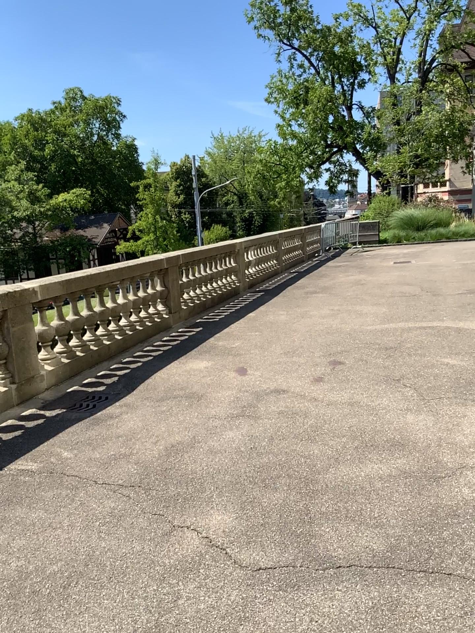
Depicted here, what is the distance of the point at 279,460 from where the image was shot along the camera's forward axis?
10.8 feet

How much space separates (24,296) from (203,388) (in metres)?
1.88

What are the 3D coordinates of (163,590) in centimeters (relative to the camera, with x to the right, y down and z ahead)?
(-31, 119, 223)

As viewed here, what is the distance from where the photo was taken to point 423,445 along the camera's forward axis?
3.27 metres

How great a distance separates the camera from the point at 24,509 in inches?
117

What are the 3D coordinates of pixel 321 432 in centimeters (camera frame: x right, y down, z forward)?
(59, 85, 362)

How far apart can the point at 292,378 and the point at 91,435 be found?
6.11 feet

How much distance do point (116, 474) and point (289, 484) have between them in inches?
42.9

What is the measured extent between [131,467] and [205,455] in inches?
19.0

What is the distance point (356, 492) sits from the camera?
285cm

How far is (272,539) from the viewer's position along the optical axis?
252 centimetres

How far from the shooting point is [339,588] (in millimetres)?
2158

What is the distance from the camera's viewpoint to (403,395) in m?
4.07

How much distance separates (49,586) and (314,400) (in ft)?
8.05

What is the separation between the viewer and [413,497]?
2.75 metres

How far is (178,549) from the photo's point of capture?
8.20ft

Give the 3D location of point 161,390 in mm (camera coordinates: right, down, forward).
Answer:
(-717, 770, 4996)

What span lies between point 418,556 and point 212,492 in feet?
3.78
